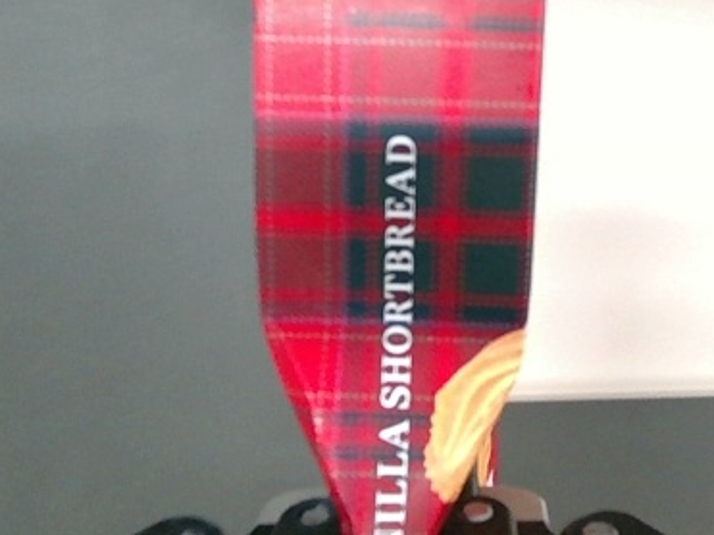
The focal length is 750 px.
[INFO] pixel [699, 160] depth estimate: 0.41 metres
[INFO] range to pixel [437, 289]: 0.10 metres
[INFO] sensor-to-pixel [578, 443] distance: 0.45 metres
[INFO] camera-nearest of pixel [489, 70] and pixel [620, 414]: pixel [489, 70]
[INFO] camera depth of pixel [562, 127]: 0.40 metres
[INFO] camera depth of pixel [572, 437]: 0.45 metres
